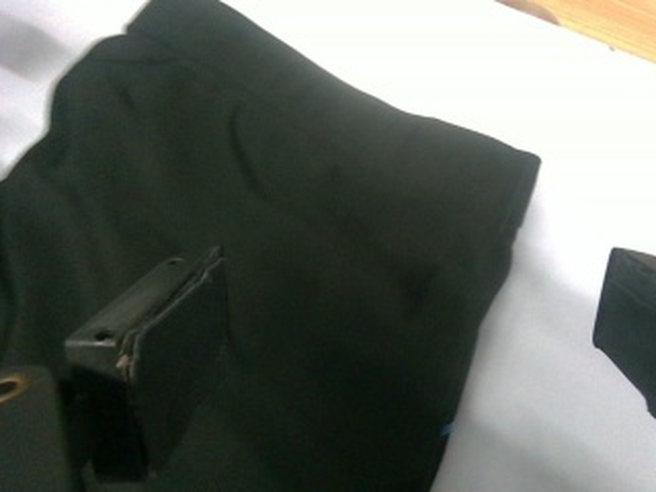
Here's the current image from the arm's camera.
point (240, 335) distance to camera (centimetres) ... 12.5
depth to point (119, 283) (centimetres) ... 13.9
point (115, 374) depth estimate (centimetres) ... 6.0
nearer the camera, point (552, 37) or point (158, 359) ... point (158, 359)
